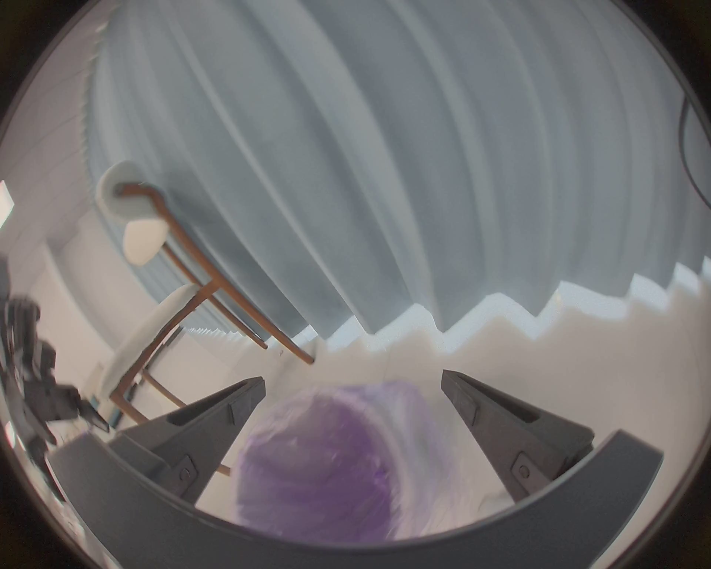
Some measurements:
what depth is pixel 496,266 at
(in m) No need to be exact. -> 0.35 m
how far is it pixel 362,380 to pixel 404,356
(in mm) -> 122 mm
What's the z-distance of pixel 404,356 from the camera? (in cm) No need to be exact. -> 46 cm
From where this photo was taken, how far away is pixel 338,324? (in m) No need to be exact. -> 0.62 m
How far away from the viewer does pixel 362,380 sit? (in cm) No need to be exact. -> 46 cm
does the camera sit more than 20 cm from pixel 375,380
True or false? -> True
